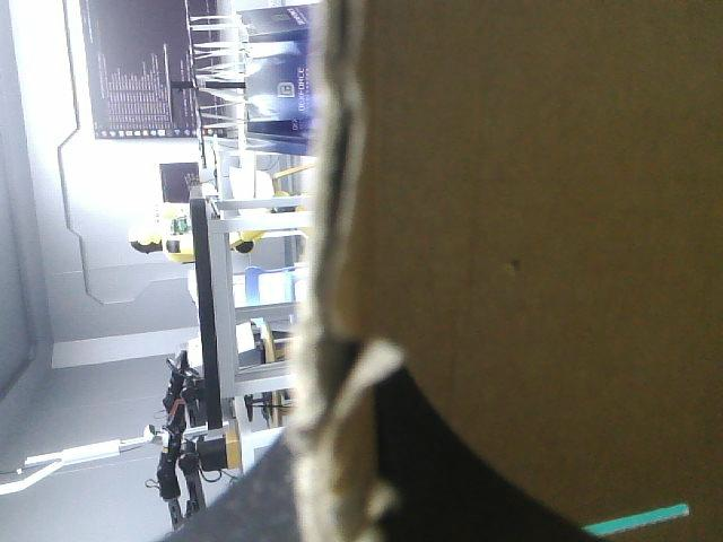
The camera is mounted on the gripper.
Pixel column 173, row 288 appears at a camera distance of 12.6 ft.
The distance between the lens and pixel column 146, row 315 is 12.8 ft.
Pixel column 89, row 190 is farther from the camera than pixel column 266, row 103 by 4.3 ft.
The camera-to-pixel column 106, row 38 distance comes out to 10.7 ft.
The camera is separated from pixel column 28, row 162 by 11.4 ft.
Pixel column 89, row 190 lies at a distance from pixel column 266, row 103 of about 6.1 ft.
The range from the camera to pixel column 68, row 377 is 12.3 ft.
